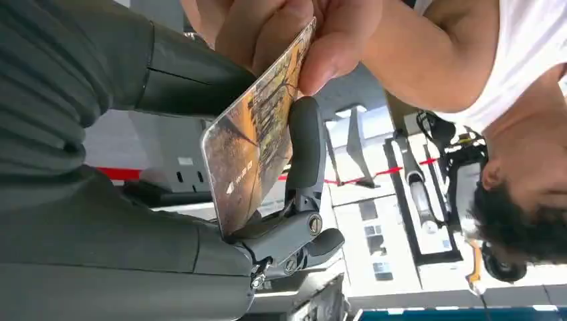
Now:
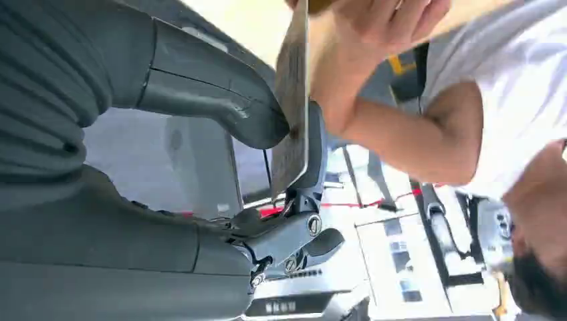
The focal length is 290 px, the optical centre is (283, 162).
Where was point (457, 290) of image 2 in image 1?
[428, 268]
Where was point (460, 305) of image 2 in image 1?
[430, 282]
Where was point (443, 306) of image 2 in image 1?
[414, 283]
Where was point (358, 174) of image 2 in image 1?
[336, 152]
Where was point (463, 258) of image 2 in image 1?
[439, 227]
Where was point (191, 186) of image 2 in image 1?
[149, 137]
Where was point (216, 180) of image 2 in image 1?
[179, 132]
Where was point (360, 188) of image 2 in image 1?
[338, 166]
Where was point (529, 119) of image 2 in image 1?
[546, 15]
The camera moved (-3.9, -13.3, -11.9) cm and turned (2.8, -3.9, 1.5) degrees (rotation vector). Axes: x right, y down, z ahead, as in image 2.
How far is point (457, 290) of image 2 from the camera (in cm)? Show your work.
Match in image 1: (428, 268)
Lens distortion: small
With the camera's turn undone = (428, 268) rotated by (-2.8, 3.9, -1.5) degrees = (460, 284)
Disparity in y = 284 - 290 = -6 px, too small to triangulate
Depth by eye ≈ 382.9 cm
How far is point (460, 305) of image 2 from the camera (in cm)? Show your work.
Match in image 1: (430, 282)
Lens distortion: small
With the camera's turn undone = (430, 282) rotated by (-2.8, 3.9, -1.5) degrees = (463, 300)
Disparity in y = 300 - 305 = -5 px, too small to triangulate
Depth by eye ≈ 376.5 cm
